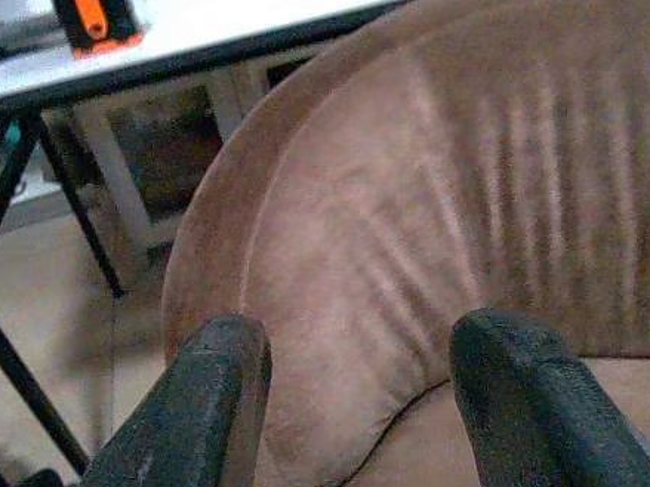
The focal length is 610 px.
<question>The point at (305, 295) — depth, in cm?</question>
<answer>The point at (305, 295) sits about 50.1 cm away.</answer>
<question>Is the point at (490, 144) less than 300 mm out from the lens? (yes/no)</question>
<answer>no</answer>
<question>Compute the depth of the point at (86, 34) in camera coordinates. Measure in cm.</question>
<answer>It's roughly 67.9 cm from the lens.</answer>
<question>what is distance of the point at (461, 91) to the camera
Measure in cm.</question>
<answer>Somewhere near 57.8 cm.</answer>
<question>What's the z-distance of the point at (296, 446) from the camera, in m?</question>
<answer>It's 0.505 m away.</answer>
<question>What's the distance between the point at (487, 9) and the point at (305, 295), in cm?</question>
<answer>Roughly 33.1 cm in a straight line.</answer>
